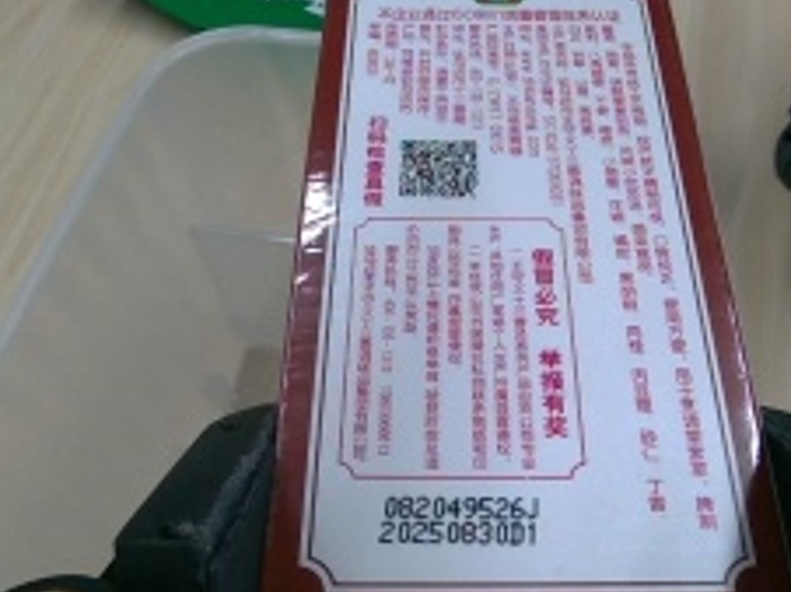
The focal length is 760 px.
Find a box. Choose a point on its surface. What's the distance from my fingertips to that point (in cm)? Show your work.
Where the fingertips would meet: at (517, 453), depth ≈ 11.2 cm
Box: at (526, 509), depth ≈ 7.6 cm
Ahead = object depth - fingertip depth = 7.6 - 11.2 = -3.6 cm
Right of the fingertips ≈ -0.2 cm
Down from the fingertips ≈ 0.3 cm
Distance = √(ahead² + right² + down²) = √((-3.6)² + (-0.2)² + 0.3²) = 3.6 cm
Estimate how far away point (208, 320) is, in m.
0.23
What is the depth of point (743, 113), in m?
0.31
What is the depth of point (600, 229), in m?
0.09
